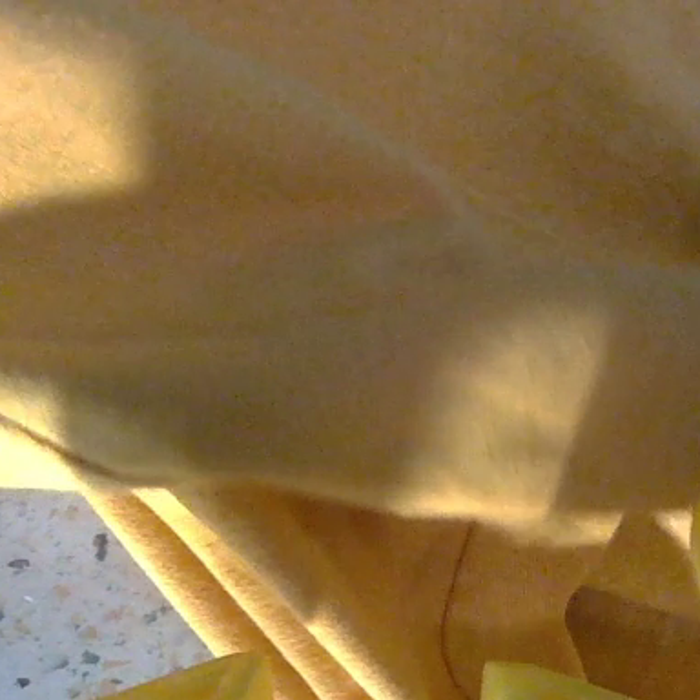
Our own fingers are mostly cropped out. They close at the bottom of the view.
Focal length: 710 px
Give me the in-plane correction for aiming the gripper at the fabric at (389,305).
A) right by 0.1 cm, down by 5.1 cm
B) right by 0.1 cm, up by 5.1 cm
B
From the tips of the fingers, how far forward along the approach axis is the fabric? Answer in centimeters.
0.7 cm
